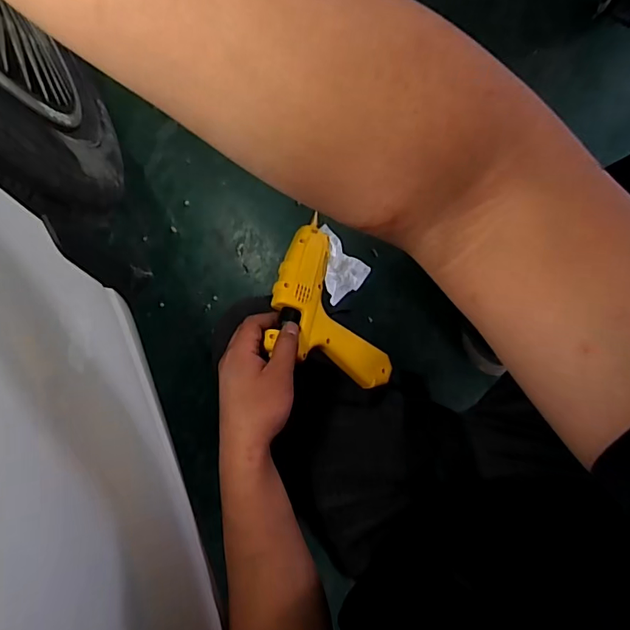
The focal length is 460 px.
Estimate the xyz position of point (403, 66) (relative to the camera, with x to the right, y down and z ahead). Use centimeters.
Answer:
(3.4, -9.5, 17.7)

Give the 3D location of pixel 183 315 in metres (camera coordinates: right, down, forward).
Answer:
(-0.233, 0.002, 0.826)

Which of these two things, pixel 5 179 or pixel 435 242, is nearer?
pixel 435 242

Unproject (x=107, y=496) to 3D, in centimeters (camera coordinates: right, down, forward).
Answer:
(-13.6, 11.9, 30.5)

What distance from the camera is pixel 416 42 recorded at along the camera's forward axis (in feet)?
0.58

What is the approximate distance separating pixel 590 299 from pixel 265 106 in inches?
5.67

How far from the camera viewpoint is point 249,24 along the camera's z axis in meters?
0.17

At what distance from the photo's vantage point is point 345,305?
0.84m

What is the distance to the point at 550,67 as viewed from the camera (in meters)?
0.81

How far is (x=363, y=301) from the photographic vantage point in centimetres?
82.3

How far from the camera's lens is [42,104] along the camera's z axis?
504 millimetres

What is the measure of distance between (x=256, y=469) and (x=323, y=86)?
341 mm

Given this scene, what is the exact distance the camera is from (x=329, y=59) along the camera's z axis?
17.4 centimetres

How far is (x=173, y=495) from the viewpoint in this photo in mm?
413

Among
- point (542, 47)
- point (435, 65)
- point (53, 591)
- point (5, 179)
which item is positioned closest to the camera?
point (435, 65)

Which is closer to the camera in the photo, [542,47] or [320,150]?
[320,150]

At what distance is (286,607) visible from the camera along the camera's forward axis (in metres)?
0.41

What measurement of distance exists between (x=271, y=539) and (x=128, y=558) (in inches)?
5.79

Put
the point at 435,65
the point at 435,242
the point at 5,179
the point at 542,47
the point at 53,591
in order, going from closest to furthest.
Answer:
the point at 435,65 → the point at 435,242 → the point at 53,591 → the point at 5,179 → the point at 542,47

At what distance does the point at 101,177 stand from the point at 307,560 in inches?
19.05

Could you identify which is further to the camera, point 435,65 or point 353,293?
point 353,293

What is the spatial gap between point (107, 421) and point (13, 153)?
0.26 m

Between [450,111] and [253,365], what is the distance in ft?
1.02
